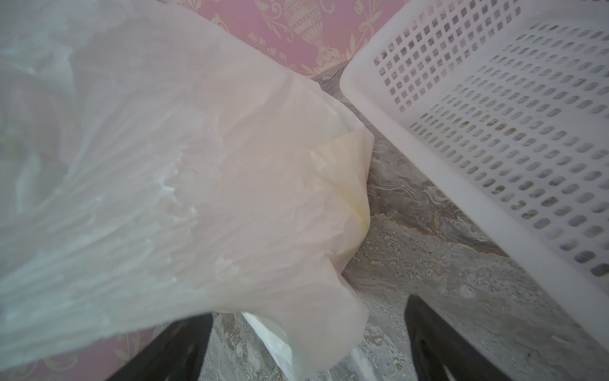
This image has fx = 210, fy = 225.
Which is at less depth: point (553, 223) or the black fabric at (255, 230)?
I can't spot any black fabric.
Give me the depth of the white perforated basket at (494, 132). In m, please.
0.221 meters
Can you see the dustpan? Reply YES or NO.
NO
